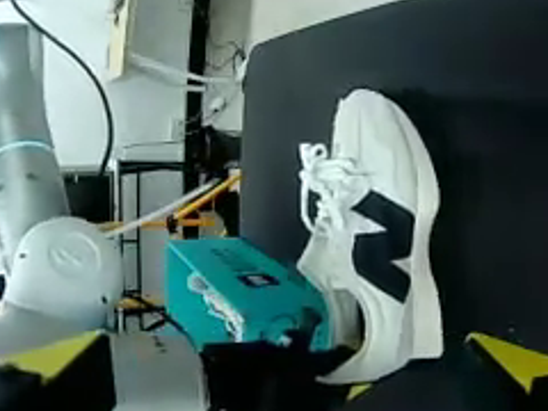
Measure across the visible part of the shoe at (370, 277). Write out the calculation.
Actual size: about 28.8 cm
Edge pixels: (367, 92), (372, 380)
Apparent size = sqrt((372 - 367)^2 + (380 - 92)^2) = 288 px
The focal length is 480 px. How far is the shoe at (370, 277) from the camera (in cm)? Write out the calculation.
Distance = focal length * actual size / apparent size = 480 * 28.8 / 288 = 48.0 cm
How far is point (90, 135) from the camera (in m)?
3.15
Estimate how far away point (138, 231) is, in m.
3.34
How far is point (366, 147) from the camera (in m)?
0.47
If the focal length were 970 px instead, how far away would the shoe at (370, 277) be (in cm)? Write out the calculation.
Distance = focal length * actual size / apparent size = 970 * 28.8 / 288 = 97.0 cm
